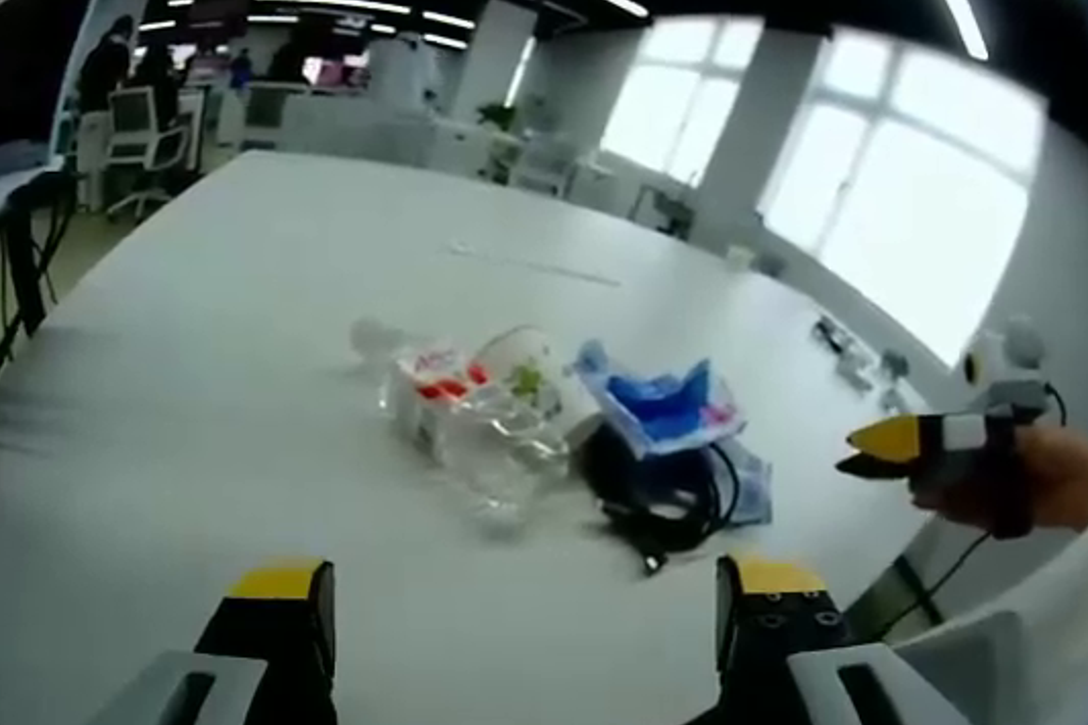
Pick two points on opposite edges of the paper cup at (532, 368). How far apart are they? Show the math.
Real size: about 8.9 cm
Edge pixels: (497, 337), (597, 427)
Size in pixels = sqrt((597 - 497)^2 + (427 - 337)^2) = 135 px
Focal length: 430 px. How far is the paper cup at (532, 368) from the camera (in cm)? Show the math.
Depth = focal length * real size / size in pixels = 430 * 8.9 / 135 = 28.3 cm
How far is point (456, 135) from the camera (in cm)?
287.6
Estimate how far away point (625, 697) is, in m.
0.171
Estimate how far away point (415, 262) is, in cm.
50.8
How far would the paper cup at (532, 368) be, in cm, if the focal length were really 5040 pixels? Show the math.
Depth = focal length * real size / size in pixels = 5040 * 8.9 / 135 = 332.3 cm
